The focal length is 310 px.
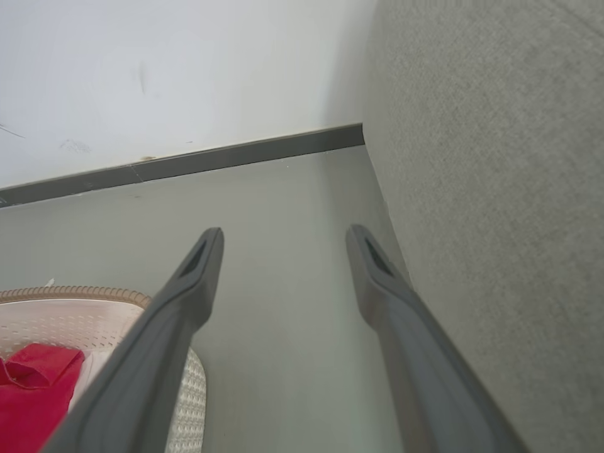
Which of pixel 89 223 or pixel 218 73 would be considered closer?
pixel 218 73

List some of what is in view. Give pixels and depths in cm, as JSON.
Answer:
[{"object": "white wall", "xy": [117, 63], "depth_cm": 37.1}, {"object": "dark grey skirting board", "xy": [243, 155], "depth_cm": 53.0}]

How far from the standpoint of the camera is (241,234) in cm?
46.9

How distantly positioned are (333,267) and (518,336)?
0.943ft

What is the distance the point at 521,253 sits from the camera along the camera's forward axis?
5.59 inches

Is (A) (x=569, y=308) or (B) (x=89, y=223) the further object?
(B) (x=89, y=223)

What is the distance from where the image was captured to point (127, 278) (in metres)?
0.445

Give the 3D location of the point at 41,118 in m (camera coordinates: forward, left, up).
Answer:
(0.418, 0.390, 0.163)

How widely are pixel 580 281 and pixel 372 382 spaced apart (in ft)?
0.911

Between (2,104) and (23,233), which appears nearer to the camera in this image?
(2,104)

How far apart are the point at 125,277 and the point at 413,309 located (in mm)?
476

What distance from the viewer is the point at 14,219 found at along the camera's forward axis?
0.537 m

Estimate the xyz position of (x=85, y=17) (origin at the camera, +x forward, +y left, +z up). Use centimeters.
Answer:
(31.9, 24.5, 23.9)

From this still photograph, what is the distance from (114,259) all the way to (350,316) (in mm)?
369

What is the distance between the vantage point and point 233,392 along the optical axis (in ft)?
1.160

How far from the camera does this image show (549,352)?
13.0 centimetres

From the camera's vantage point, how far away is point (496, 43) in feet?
0.500

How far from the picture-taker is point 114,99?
0.412 m
